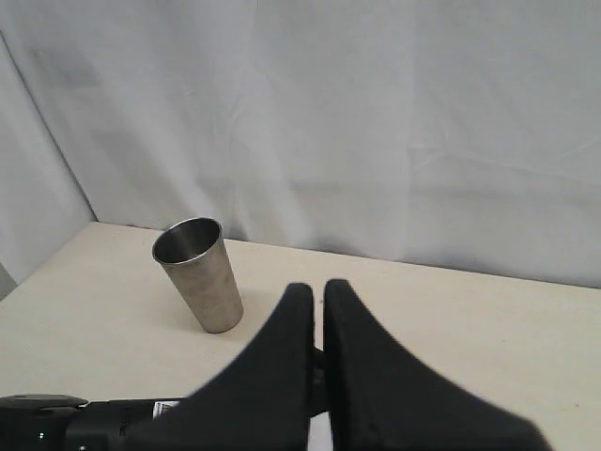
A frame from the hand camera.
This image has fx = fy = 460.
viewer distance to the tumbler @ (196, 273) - 22.6 inches
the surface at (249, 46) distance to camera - 22.9 inches
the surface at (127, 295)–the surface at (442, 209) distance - 20.1 inches
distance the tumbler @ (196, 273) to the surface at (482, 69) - 15.9 inches
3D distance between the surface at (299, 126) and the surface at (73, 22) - 14.0 inches
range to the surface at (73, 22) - 26.1 inches
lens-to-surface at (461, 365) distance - 21.1 inches
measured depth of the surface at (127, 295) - 29.8 inches
